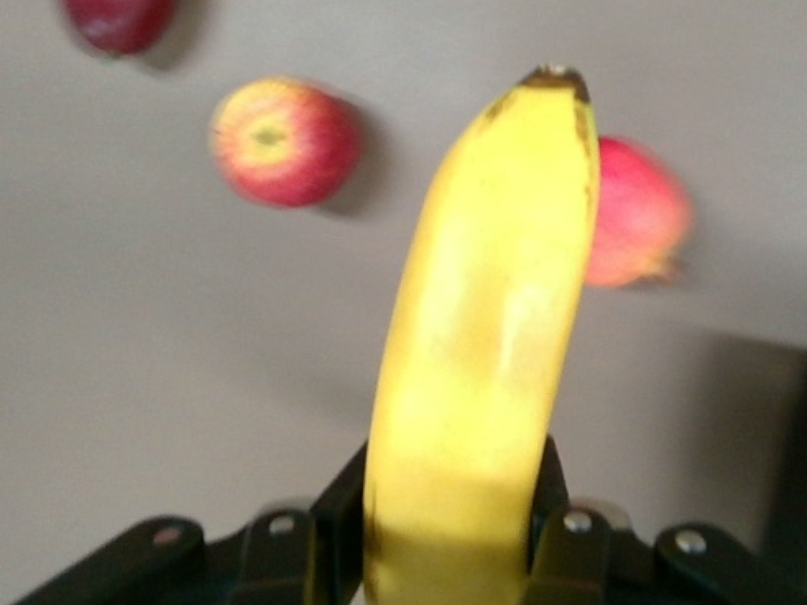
> What's the minimum gripper opening that fits around the apple @ column 286, row 138?
I'd put it at 7.5 cm.
